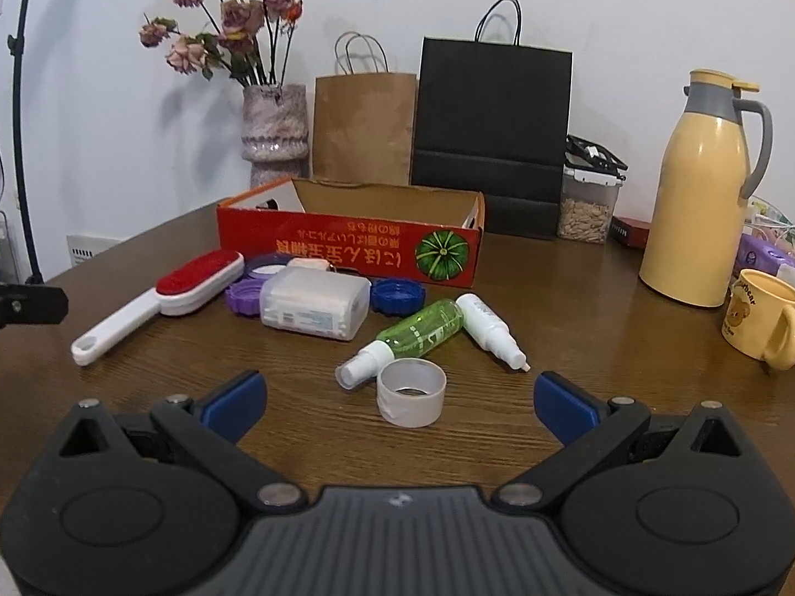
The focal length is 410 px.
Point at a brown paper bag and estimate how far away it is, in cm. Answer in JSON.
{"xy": [362, 137], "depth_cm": 72.1}
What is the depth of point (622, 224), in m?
0.681
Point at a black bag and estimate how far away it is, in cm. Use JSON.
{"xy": [490, 127], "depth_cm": 63.4}
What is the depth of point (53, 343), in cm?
28.9
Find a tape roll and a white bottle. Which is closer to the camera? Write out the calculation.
Tape roll: at (401, 378), depth ≈ 27.9 cm
White bottle: at (484, 326), depth ≈ 33.7 cm
Depths: 27.9 < 33.7
Closer: tape roll
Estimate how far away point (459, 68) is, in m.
0.612
